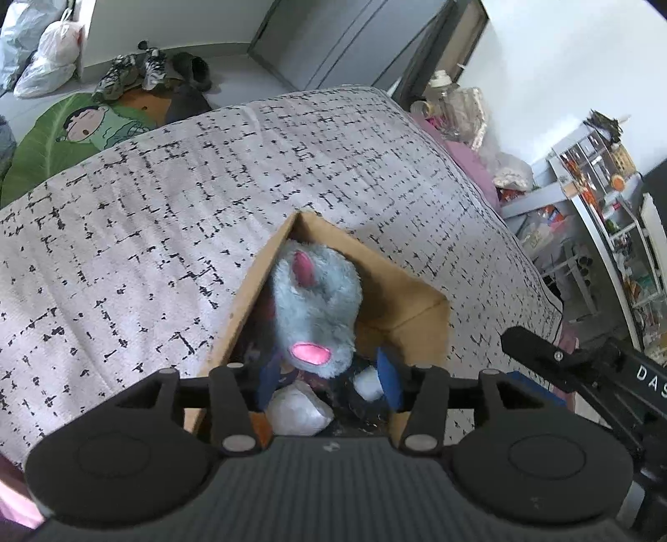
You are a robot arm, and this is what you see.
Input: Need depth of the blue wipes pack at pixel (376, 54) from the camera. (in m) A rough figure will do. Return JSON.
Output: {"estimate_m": null}
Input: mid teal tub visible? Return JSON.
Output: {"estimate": false}
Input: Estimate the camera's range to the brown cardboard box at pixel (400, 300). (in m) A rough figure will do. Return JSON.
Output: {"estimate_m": 0.27}
